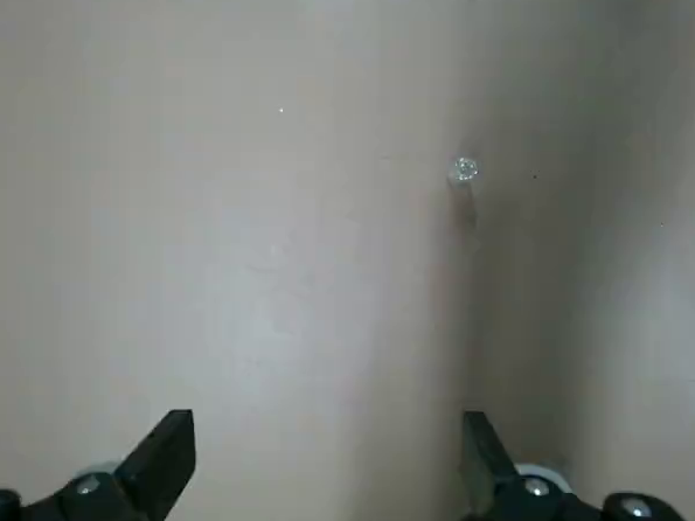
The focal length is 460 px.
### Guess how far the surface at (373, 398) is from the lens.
62.3 cm

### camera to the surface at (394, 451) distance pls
63.1 cm

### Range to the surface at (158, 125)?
59.2 cm

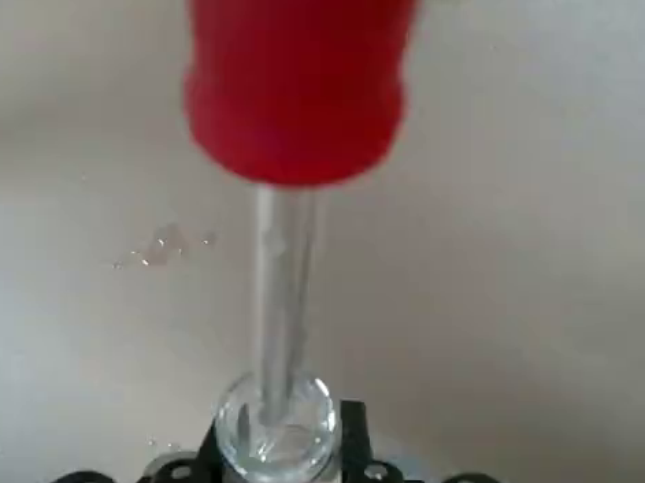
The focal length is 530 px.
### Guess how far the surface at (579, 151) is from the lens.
30.9 cm

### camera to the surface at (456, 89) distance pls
32.3 cm

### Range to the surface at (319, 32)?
7.3 cm

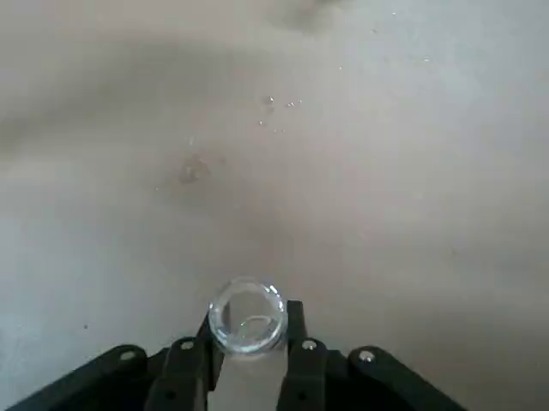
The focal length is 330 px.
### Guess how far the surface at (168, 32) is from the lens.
34.8 cm

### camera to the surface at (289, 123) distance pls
32.9 cm

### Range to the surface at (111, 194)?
32.0 cm

